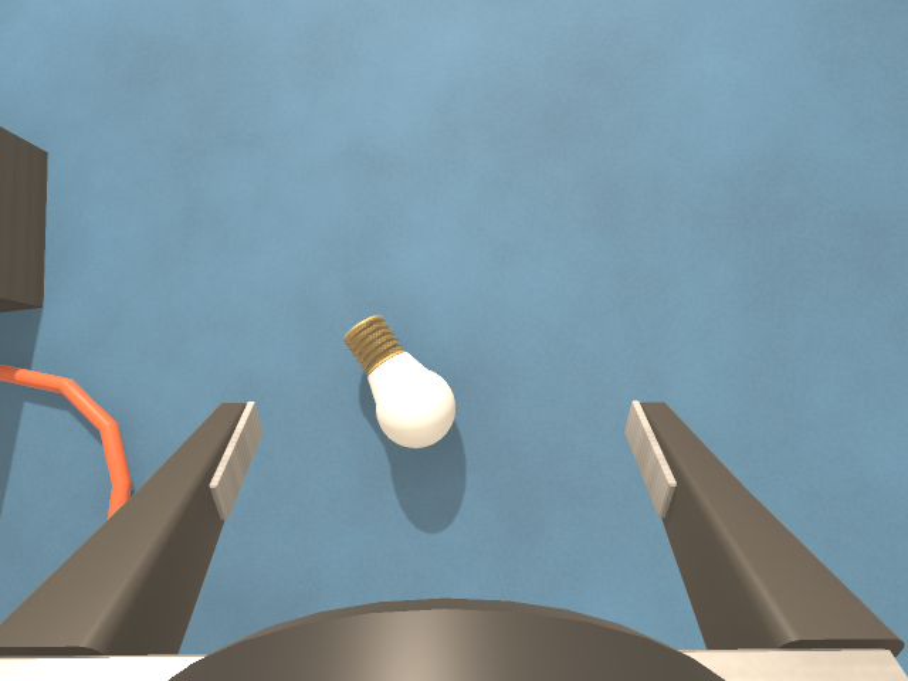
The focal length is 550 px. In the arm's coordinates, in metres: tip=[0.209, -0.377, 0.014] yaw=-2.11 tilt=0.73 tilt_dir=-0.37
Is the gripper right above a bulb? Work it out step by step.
Bulb: at (402, 386)
Going straight down, the gripper lands at: (470, 416)
Gap right in the image ≈ -0.014 m
Gap up in the image ≈ 0.007 m
Image right, in the arm's axes = (cos(yaw), sin(yaw)) = (cos(-2.11), sin(-2.11)) = (-0.513, -0.858)
Image up, in the arm's axes = (-sin(yaw), cos(yaw)) = (0.858, -0.513)
Move = gap right × image right + gap up × image up = -0.014 × (-0.513, -0.858) + 0.007 × (0.858, -0.513) = (0.013, 0.008) m
Goal = tip + move = (0.209, -0.377) + (0.013, 0.008) = (0.222, -0.369) m
Distance to move = √(0.013² + 0.008²) = 0.015 m
Lined up (within 0.02 m)? 0.015 < 0.02, so yes
